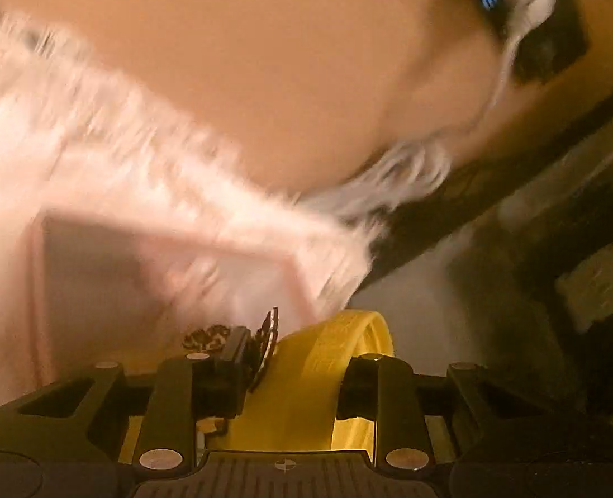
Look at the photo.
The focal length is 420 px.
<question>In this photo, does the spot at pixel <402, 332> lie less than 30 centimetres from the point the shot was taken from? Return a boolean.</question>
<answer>false</answer>
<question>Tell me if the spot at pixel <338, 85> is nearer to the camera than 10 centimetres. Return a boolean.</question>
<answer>false</answer>
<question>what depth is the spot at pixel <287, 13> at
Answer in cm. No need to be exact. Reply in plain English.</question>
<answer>23 centimetres from the camera.</answer>
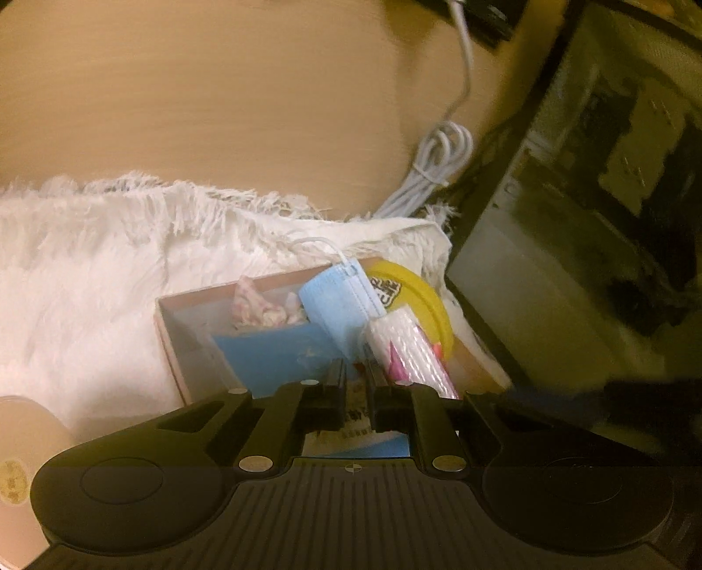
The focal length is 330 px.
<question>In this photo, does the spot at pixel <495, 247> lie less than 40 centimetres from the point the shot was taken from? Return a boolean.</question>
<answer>true</answer>
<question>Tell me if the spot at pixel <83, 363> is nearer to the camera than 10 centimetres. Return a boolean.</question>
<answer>false</answer>
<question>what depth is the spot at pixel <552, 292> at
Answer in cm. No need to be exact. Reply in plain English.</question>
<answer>29 centimetres from the camera.</answer>
